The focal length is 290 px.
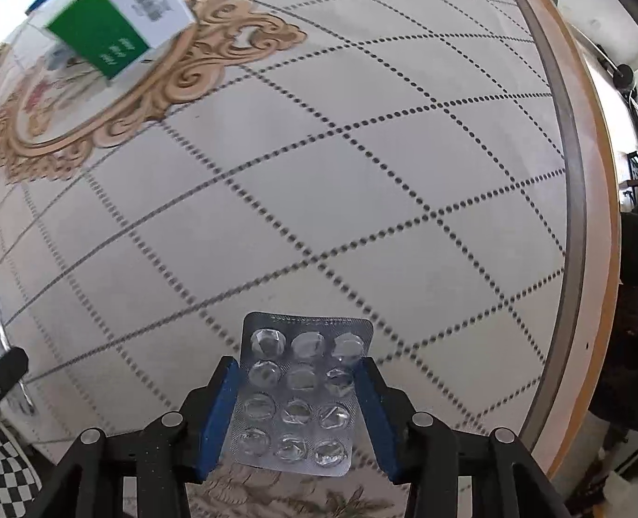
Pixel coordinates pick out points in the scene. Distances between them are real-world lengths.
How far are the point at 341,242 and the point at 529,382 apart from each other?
14.8 cm

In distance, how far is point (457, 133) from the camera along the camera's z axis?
0.490 ft

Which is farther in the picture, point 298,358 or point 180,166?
point 180,166

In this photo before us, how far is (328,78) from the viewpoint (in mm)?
154

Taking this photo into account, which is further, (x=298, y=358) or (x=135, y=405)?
(x=135, y=405)

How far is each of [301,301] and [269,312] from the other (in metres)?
0.017

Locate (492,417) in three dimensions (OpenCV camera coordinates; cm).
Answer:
(10.9, 9.2, 13.3)

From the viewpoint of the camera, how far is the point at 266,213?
0.145m

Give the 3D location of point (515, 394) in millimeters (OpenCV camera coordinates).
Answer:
(125, 79, 135)

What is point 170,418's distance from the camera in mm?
66

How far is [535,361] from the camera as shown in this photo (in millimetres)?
134

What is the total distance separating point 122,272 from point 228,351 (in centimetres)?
8.2

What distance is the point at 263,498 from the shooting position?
0.134 m

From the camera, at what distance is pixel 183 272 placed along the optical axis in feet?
0.471

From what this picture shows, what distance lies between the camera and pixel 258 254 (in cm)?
14.3

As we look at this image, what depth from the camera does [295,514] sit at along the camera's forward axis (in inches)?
5.22

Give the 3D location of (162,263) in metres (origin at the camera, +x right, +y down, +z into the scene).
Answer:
(-0.086, 0.001, 0.144)

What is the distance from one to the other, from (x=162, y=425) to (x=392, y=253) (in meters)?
0.123

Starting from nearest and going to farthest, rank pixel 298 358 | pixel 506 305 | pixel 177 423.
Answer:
pixel 177 423 → pixel 298 358 → pixel 506 305

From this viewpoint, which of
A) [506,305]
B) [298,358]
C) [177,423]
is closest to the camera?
[177,423]

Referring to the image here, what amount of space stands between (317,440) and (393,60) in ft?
0.726

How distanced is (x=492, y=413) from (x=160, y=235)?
8.77 inches

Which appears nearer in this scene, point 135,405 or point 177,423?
point 177,423
